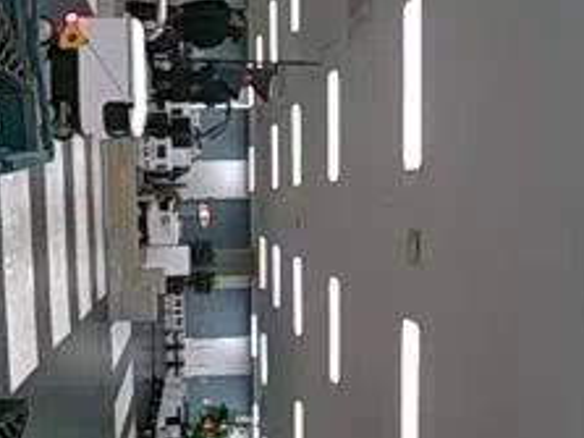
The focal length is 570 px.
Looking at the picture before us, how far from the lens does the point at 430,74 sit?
414.8 cm

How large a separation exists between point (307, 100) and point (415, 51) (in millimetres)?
3864

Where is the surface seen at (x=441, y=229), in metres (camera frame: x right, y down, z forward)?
(0.992, 0.076, 3.949)

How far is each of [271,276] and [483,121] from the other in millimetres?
7406

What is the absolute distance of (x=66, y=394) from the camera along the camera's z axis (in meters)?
4.237

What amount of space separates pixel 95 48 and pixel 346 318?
3998 millimetres

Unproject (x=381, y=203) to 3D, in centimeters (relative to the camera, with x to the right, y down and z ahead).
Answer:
(77.5, -13.4, 518.0)

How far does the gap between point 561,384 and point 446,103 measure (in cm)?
195.4

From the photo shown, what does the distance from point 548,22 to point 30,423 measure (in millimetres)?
3551

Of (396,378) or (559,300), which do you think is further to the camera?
(396,378)

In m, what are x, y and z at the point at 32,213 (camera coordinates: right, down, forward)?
(-1.658, -0.035, 3.487)

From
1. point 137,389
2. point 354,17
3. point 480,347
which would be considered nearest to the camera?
point 480,347

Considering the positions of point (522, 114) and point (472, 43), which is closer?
point (522, 114)

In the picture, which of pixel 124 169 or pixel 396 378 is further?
pixel 124 169

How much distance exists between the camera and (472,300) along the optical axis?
11.607 ft

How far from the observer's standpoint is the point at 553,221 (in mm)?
2762

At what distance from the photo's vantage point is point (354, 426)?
5.978 metres

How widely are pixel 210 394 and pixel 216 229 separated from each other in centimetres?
339.4

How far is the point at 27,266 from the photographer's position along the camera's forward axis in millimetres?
3324

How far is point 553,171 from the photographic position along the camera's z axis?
2.767 m

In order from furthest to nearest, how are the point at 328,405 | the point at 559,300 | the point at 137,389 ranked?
the point at 137,389 → the point at 328,405 → the point at 559,300

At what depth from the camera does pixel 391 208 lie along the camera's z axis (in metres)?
4.931

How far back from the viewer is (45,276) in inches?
146.22
